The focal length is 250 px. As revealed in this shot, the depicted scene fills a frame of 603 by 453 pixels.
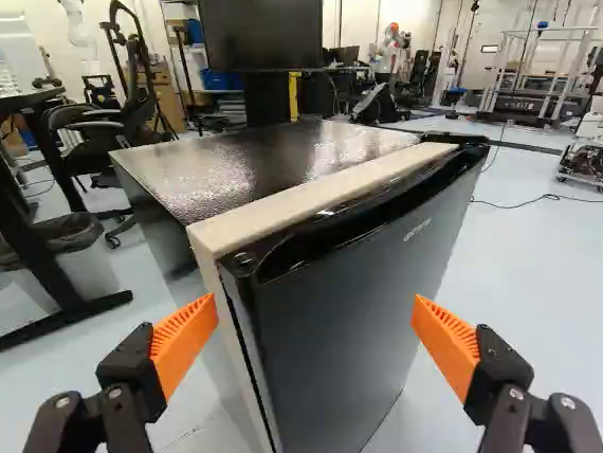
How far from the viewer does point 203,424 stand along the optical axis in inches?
28.19

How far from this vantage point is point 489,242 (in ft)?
5.240

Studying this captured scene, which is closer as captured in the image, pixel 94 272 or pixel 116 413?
pixel 116 413

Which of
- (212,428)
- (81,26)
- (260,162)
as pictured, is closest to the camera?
(260,162)

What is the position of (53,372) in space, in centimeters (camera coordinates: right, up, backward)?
(-87.7, -51.4, -87.8)

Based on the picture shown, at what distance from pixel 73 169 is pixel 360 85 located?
6451 millimetres

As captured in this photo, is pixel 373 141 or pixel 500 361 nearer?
pixel 500 361

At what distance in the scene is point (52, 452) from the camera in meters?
0.079

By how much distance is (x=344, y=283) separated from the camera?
239mm

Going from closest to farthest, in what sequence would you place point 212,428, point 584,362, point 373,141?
point 373,141 → point 212,428 → point 584,362

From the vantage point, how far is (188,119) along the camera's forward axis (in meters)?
4.918

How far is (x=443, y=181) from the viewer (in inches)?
13.58

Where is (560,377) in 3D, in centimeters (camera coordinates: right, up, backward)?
(94.7, -55.0, -80.3)

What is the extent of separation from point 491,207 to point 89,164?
9.043 feet

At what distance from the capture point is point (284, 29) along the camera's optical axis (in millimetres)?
3006

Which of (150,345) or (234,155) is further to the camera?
(234,155)

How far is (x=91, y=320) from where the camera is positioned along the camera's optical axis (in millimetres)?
1083

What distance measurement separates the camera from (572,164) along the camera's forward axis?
93.12 inches

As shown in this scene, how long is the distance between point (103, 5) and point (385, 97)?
4.858m

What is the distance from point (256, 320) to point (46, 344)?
1.311 m

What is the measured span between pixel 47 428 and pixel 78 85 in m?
4.541

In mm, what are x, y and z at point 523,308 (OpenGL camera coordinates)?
(1051, -388, -1096)

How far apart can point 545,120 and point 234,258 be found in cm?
669.1
